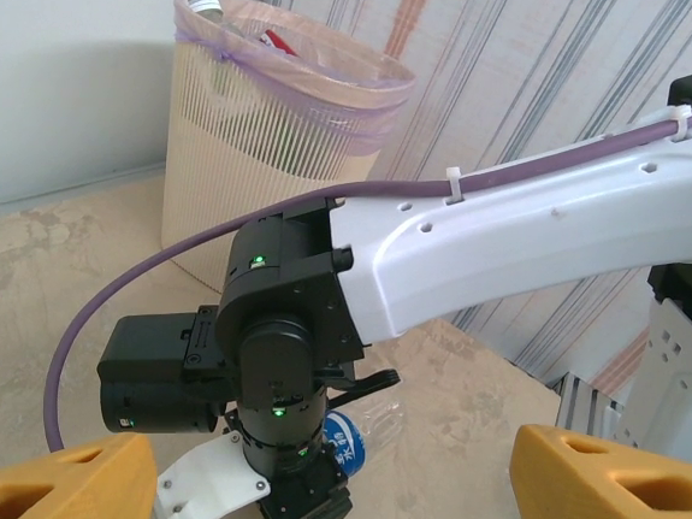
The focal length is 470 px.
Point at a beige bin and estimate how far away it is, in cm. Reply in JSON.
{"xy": [270, 127], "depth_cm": 43.7}
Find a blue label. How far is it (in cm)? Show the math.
Pixel: (342, 431)
Edge pixels: (331, 411), (359, 468)
Size in the image = √((359 − 331)² + (468 − 411)²) = 64 px
Physical size ≈ 5.6 cm
Distance from the camera = focal length × physical size ÷ size in the image = 470 × 5.6 ÷ 64 = 41.1 cm
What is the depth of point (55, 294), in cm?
51.2
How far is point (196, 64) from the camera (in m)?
0.437
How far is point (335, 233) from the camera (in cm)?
22.0
